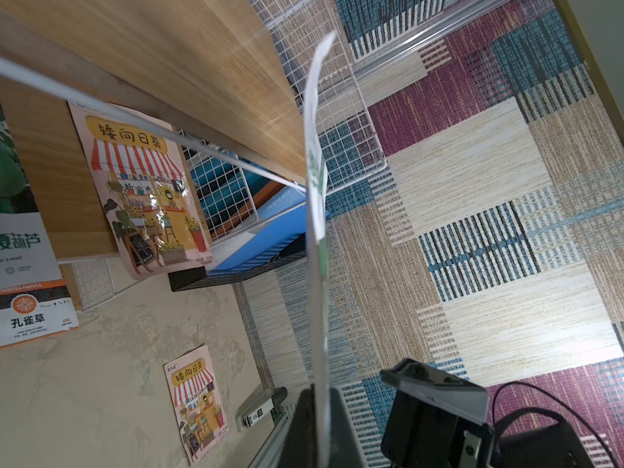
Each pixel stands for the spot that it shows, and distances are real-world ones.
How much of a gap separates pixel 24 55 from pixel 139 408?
0.544 m

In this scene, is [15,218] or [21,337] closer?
[15,218]

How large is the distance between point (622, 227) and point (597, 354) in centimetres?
24.9

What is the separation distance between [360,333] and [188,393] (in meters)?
0.411

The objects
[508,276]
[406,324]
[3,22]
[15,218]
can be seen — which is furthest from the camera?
[406,324]

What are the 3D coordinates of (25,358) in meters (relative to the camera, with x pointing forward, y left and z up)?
(0.377, 0.358, -0.147)

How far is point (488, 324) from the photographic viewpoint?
0.653 meters

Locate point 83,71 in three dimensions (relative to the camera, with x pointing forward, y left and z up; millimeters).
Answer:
(84, 63, 42)

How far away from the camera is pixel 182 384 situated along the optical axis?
1.841 ft

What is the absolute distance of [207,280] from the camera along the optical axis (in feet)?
2.141

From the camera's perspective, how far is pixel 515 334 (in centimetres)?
63.4

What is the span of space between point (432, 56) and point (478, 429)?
749mm

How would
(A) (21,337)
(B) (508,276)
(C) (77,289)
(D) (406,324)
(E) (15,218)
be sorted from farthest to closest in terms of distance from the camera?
(D) (406,324)
(B) (508,276)
(C) (77,289)
(A) (21,337)
(E) (15,218)

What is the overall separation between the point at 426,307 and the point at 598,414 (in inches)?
15.24

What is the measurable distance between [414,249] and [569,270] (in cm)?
31.7

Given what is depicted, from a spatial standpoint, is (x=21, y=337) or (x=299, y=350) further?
(x=299, y=350)

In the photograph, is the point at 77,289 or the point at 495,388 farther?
the point at 495,388

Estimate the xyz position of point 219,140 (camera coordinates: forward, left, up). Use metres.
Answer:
(0.142, 0.044, 0.042)

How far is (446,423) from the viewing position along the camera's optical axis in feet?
0.663

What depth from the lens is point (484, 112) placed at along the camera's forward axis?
657 mm

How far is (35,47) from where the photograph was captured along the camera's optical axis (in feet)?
0.241

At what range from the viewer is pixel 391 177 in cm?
72.9

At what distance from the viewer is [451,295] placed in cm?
68.0
